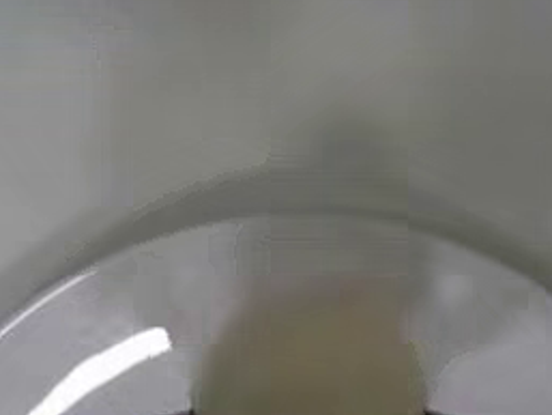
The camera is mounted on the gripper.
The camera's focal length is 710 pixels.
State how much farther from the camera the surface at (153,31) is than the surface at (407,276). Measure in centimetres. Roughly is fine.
4 cm
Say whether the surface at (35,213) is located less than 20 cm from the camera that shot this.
no
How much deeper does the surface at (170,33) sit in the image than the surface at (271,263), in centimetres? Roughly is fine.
4 cm
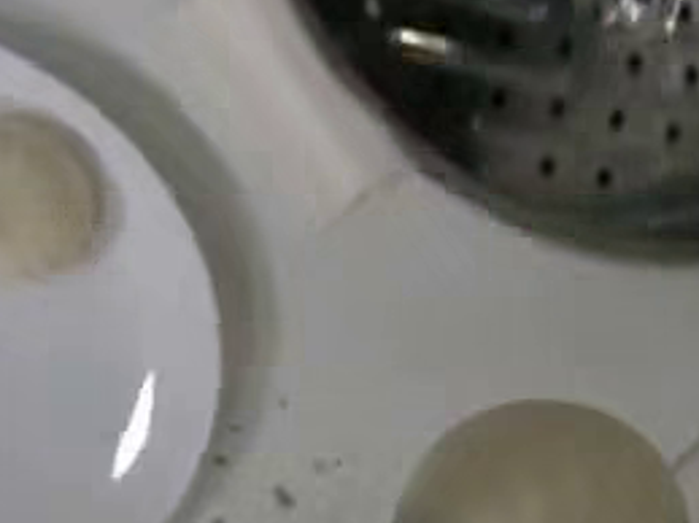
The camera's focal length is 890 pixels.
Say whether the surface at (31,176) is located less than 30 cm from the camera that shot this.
no
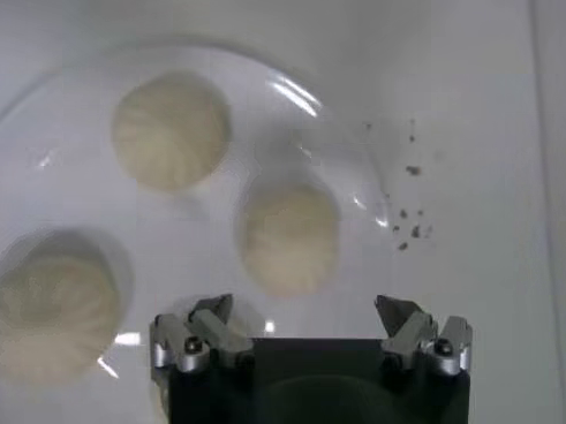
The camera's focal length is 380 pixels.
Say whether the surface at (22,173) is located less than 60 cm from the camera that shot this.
yes
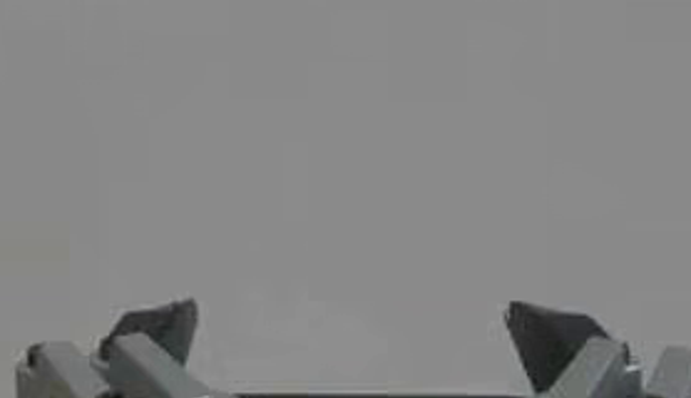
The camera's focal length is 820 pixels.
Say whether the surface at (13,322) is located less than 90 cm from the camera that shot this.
yes
